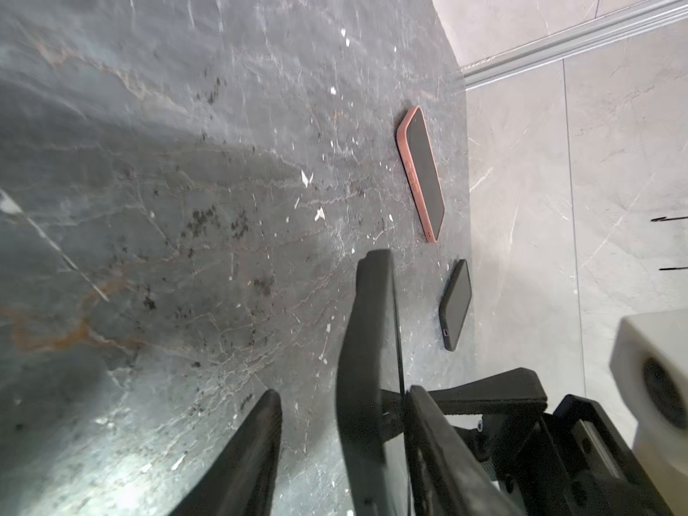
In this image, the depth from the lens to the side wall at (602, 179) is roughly 53.8 cm.
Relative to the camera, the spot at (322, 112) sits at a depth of 20.0 cm.
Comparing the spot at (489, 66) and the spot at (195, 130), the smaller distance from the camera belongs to the spot at (195, 130).
